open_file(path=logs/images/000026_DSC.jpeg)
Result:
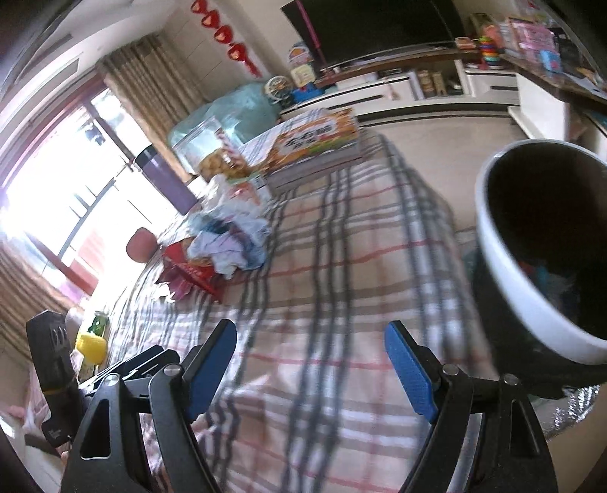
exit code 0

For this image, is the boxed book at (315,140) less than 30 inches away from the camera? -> Yes.
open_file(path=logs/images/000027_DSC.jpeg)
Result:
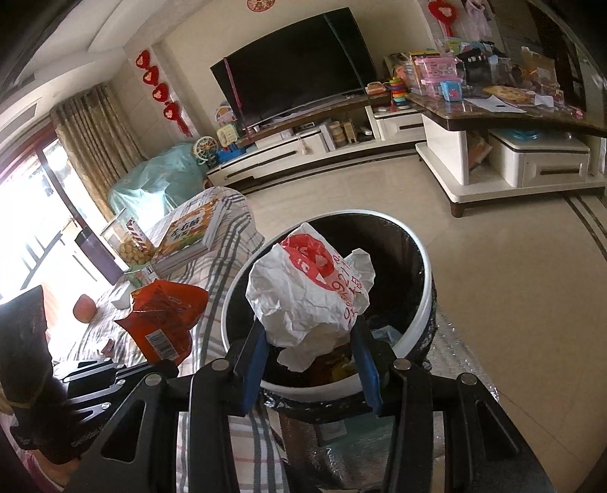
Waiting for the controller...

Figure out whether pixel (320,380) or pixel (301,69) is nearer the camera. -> Pixel (320,380).
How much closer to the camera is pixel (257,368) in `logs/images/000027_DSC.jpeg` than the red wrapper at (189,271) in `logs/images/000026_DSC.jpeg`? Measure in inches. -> 4.9 inches.
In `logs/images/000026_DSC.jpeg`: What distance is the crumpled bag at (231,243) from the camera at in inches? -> 7.9 inches.
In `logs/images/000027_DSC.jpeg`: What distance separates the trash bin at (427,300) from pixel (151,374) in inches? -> 6.2 inches.
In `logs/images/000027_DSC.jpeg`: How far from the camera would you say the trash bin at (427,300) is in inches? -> 5.6 inches.
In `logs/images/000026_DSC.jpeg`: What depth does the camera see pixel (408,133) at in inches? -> 46.9 inches.
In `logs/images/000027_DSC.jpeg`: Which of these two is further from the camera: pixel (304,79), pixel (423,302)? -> Pixel (304,79).
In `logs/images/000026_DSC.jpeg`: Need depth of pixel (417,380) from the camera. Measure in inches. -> 2.8 inches.
